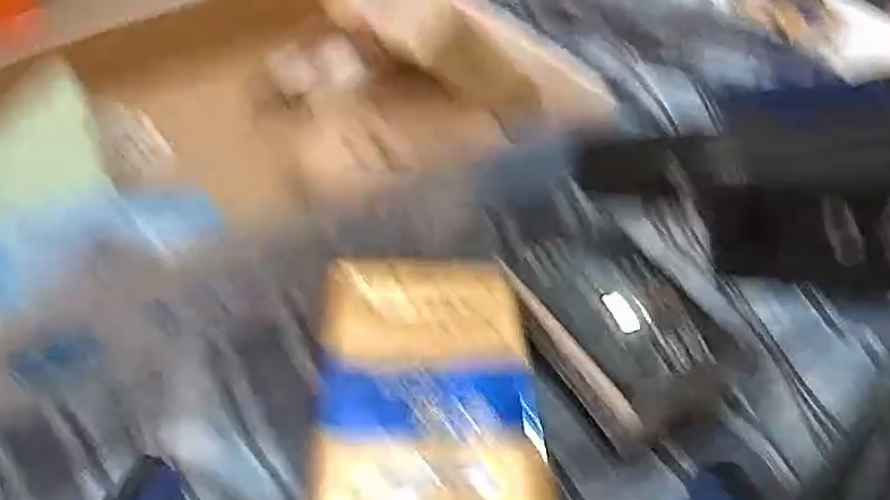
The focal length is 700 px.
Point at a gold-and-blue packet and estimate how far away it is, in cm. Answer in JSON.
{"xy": [429, 415], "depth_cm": 16.9}
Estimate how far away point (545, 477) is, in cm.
15.9
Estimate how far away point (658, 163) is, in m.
0.14
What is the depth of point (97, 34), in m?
0.30
